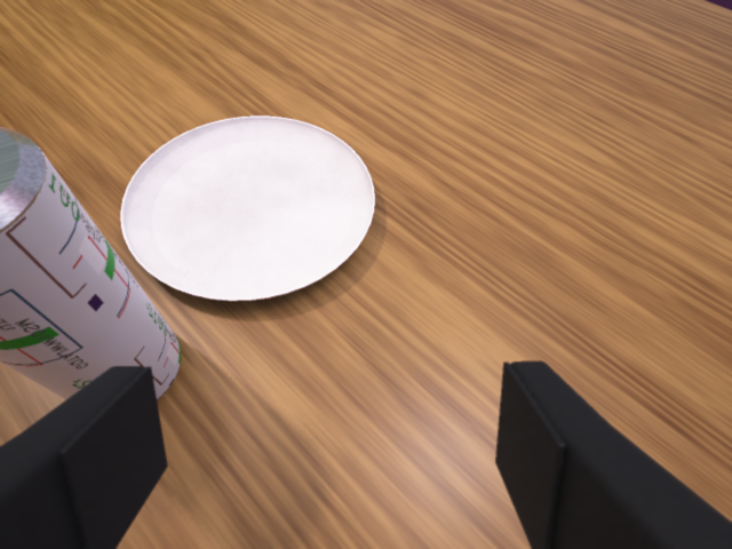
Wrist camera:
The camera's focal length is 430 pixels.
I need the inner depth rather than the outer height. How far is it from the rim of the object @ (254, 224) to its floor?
1 centimeter

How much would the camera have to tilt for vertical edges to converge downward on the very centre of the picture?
34 deg

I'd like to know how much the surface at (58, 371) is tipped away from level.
90 deg

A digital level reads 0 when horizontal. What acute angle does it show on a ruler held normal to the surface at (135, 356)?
0 deg

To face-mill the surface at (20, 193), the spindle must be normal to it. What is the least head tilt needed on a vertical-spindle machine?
45 deg

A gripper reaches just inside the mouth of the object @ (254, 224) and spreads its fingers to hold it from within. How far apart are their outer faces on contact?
16 centimeters

